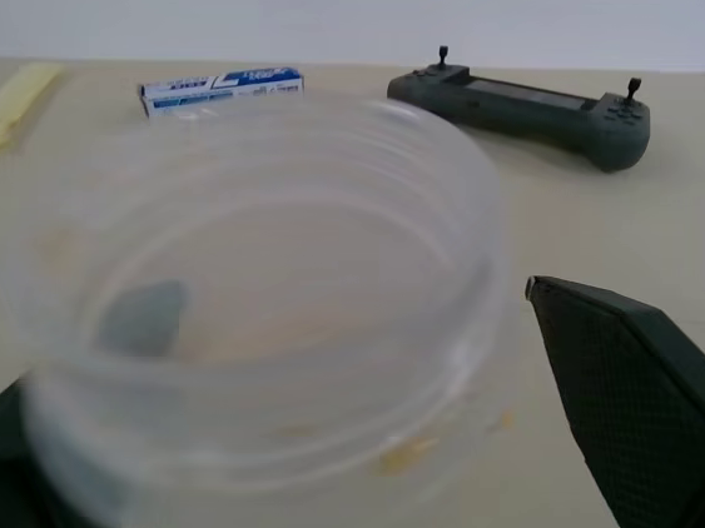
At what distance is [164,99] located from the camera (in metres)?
0.440

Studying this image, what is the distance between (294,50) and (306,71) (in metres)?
0.038

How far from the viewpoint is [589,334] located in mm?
80

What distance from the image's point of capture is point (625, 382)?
0.232ft

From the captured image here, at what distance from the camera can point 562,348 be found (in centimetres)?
8.8

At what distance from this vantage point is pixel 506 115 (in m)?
0.424

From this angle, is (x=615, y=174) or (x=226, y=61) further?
(x=226, y=61)

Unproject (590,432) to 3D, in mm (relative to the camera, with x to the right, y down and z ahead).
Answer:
(37, 26, 79)

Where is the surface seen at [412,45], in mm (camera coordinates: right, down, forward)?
(70, -256, 575)

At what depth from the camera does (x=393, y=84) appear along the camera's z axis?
17.56 inches

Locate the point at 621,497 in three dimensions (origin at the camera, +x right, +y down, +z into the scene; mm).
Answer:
(38, 33, 72)

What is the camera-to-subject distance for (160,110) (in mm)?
444

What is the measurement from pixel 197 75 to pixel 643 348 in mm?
590

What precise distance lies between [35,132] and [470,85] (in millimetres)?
400

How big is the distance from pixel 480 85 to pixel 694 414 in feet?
1.420

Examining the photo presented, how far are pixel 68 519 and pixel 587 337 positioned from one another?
80 millimetres

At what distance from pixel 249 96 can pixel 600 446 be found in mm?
449

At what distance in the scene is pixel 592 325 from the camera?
0.257 ft

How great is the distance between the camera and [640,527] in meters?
0.068
